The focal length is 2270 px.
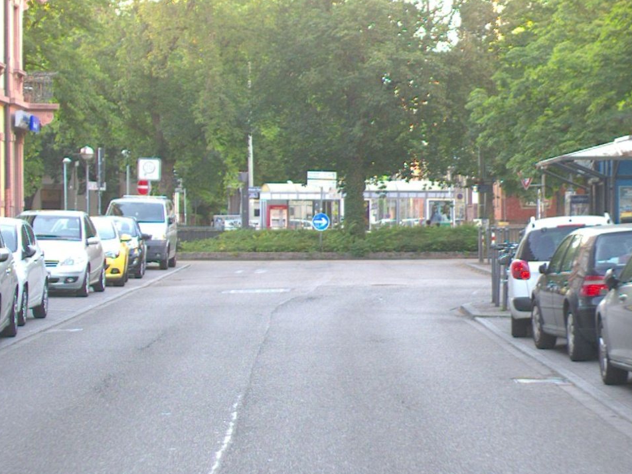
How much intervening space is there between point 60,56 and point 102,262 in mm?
29733

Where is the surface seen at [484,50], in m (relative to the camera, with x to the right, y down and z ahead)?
(5.83, -6.45, 78.80)

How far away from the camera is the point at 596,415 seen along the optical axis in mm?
18376

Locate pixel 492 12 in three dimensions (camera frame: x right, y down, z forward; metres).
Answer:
(6.12, -7.74, 78.75)

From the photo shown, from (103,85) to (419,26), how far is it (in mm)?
13402

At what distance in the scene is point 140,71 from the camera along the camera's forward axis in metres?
80.3

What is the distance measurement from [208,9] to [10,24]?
18.7 meters

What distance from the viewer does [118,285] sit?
44.8 m

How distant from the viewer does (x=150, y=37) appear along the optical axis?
259 ft

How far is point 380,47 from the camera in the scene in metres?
77.8

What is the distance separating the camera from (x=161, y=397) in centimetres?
1981

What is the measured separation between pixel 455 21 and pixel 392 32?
2319 millimetres

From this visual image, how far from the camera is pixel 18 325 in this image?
2639 cm

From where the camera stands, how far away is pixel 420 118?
78.0 metres

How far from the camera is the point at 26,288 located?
88.5 feet

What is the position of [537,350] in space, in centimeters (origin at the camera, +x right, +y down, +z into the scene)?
(263, 133, 2693)
